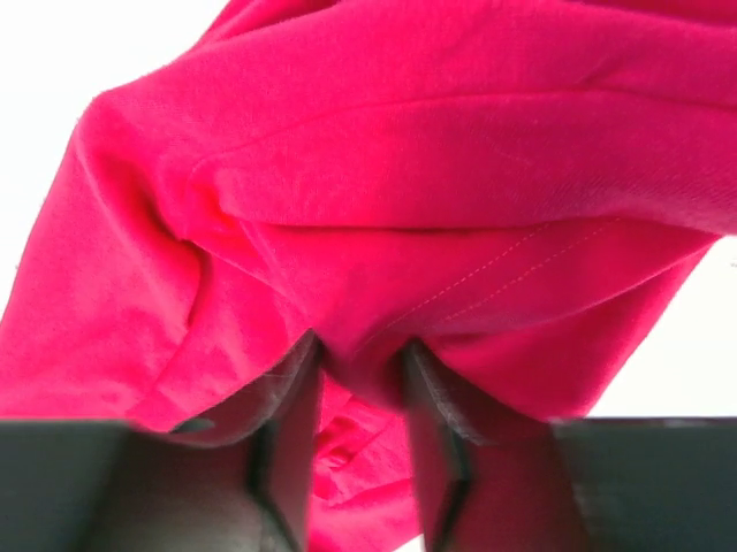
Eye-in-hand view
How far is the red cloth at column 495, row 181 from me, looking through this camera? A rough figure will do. 12 centimeters
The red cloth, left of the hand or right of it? right
